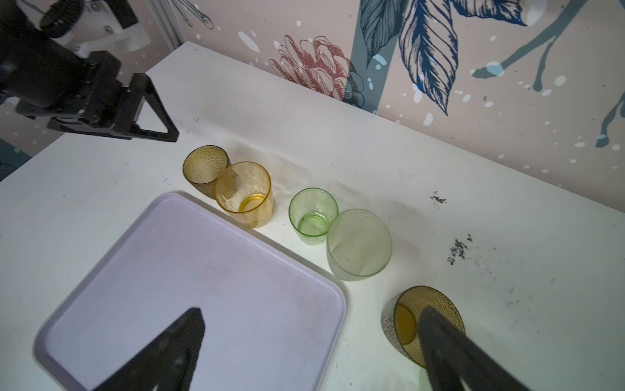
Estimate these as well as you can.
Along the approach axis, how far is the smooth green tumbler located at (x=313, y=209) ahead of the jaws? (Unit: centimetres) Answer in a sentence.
Counting only the direction the gripper points, the smooth green tumbler located at (x=313, y=209) is ahead of the jaw tips by 27.9 cm.
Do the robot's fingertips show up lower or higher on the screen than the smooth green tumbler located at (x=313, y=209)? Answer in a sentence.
In the shot, the robot's fingertips appear lower than the smooth green tumbler located at (x=313, y=209).
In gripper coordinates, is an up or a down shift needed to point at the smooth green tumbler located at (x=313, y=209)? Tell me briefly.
Move the gripper down.
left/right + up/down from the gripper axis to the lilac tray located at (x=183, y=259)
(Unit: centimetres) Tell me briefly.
Go 20.9 cm left and 17.0 cm down.
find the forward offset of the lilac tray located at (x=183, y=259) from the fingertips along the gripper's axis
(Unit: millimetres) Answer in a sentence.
In the gripper's forward direction, the gap from the tips to the lilac tray located at (x=183, y=259) measures 218 mm.
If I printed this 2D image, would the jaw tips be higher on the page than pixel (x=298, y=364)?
Yes.
